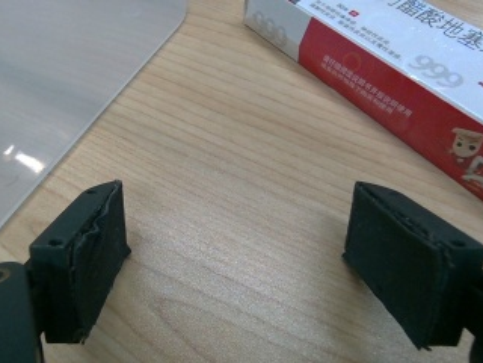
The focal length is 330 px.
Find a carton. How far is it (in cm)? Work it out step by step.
Position in the image: (417, 83)
Edge pixels: (381, 123), (457, 20)
Apparent span = √((457 - 381)² + (123 - 20)²) = 128 px
True span ≈ 4.6 cm
Depth = focal length × true span / apparent span = 330 × 4.6 / 128 = 11.9 cm
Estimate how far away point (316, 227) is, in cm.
11.0
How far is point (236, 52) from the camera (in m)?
0.15
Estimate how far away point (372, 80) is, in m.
0.12
